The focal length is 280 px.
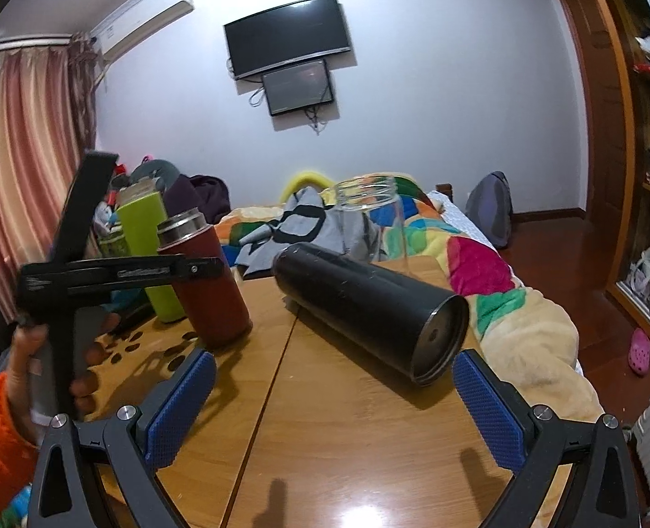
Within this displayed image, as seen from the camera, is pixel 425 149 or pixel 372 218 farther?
pixel 425 149

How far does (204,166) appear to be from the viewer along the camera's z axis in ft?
5.788

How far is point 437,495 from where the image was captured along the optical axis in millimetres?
99

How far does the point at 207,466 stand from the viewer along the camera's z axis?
0.135 m

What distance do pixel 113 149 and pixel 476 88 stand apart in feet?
8.955

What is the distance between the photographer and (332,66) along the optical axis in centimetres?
141.3

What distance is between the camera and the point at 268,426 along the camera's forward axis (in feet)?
0.537

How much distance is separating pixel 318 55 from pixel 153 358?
1.720 m

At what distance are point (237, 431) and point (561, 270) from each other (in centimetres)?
170.8

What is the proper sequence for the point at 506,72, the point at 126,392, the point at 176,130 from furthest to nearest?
1. the point at 176,130
2. the point at 506,72
3. the point at 126,392

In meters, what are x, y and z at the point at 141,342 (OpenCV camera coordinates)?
(-0.233, 0.097, 0.293)

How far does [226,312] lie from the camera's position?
0.820ft

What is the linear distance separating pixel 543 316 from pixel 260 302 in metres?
0.392

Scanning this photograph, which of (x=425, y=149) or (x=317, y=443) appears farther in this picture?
(x=425, y=149)

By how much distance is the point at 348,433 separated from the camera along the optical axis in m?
0.150

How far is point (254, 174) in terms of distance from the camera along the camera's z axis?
1.778 meters

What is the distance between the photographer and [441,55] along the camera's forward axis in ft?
4.244

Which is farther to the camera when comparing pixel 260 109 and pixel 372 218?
pixel 260 109

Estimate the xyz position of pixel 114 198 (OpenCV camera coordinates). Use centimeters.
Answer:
(-155.3, -49.8, 162.7)

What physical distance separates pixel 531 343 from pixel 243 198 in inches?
73.70

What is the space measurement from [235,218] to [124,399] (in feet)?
2.675

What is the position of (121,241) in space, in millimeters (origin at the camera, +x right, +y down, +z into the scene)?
(-1359, -163, 1533)

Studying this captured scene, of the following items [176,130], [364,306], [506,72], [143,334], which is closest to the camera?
[364,306]
